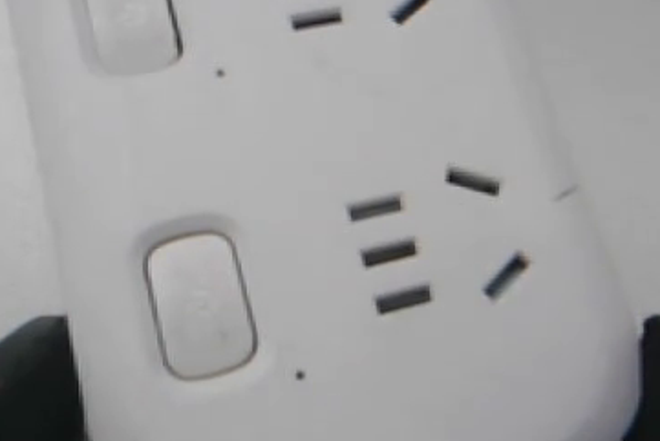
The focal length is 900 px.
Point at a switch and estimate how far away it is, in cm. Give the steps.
Location: (196, 282)
Edges: (186, 236), (215, 374)
Size in pixels = sqrt((215 - 186)^2 + (374 - 236)^2) = 141 px
Real size ≈ 1.6 cm
Distance from the camera = focal length * real size / size in pixels = 900 * 1.6 / 141 = 10.2 cm
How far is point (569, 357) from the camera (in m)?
0.101
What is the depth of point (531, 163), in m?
0.109
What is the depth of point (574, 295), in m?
0.104
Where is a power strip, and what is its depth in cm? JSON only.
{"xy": [353, 330], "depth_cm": 9.9}
